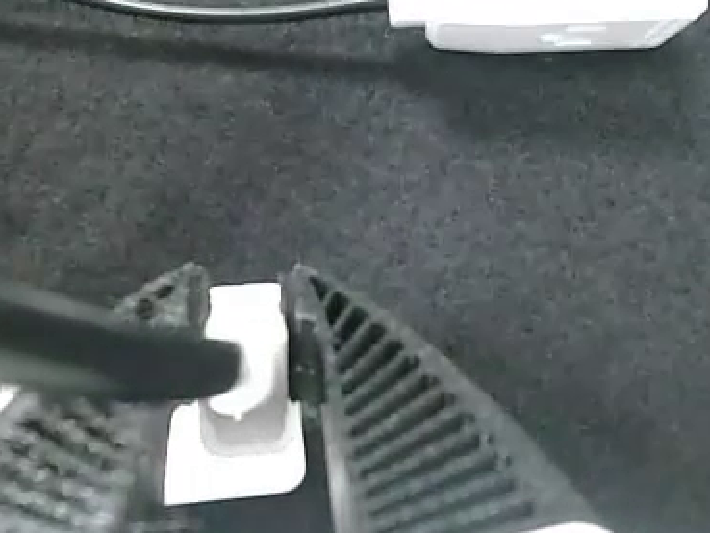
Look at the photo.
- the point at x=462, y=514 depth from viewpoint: 3.5 inches.
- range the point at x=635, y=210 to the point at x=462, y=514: 3.8 inches.
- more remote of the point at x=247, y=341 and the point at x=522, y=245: The point at x=522, y=245.
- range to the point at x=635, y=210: 6.6 inches.
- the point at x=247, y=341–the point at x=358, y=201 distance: 2.2 inches.
